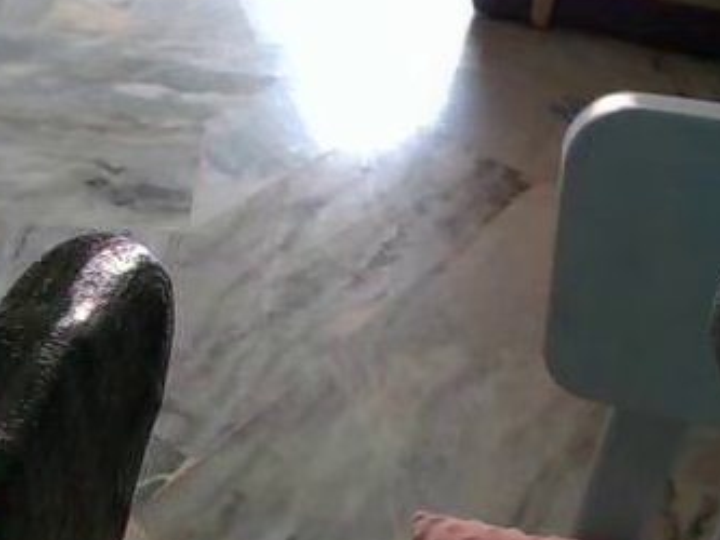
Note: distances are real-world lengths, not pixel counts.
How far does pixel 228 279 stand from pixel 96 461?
1.205m

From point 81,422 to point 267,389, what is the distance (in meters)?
1.066

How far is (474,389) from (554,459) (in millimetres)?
137

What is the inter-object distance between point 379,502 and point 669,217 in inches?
25.24

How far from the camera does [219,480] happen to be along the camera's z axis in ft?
3.369

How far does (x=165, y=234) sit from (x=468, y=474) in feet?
1.928

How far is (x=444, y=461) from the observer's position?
1.066 meters

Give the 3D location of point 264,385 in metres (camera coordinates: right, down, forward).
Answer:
(-0.120, 0.146, 1.134)

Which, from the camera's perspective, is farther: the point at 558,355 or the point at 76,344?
the point at 558,355

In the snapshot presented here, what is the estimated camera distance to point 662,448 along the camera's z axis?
0.551 meters

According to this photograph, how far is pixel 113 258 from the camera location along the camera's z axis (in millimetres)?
95

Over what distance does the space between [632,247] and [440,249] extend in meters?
0.880

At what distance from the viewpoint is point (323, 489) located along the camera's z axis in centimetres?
102.8

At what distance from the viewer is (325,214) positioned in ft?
4.591

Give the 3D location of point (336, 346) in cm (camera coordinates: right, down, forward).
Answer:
(-3.1, 10.3, 119.3)

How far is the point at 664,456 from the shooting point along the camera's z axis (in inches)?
21.86

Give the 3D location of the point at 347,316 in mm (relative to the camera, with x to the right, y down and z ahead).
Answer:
(-17, 64, 1237)

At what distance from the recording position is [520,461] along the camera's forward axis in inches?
42.27

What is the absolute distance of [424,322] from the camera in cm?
123.7

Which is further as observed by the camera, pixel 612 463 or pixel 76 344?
pixel 612 463
